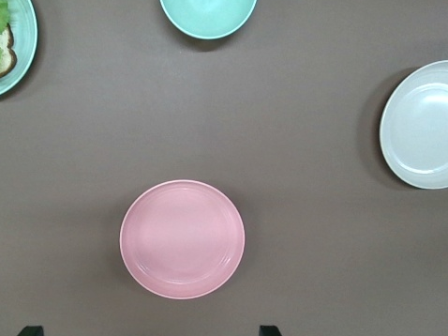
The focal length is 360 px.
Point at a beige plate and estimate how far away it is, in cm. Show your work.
Location: (431, 124)
Endpoints: (425, 66), (425, 189)
Size in pixels = 189 − 66 = 123 px
Real size ≈ 18.9 cm
Depth = focal length × real size / size in pixels = 360 × 18.9 / 123 = 55.3 cm
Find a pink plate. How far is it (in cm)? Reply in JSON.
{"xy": [182, 238], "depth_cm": 59.6}
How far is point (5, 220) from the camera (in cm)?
58.1
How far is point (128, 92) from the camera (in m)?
0.551
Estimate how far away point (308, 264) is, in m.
0.615
